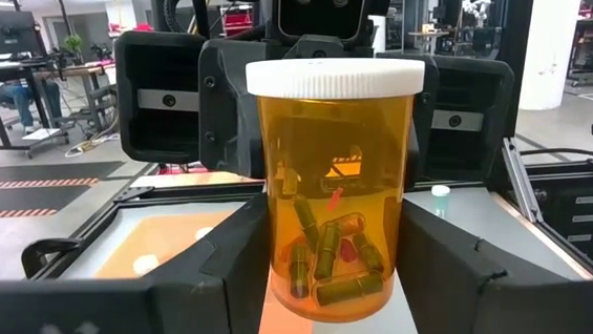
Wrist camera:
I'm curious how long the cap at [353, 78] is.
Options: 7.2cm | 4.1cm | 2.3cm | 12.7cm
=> 4.1cm
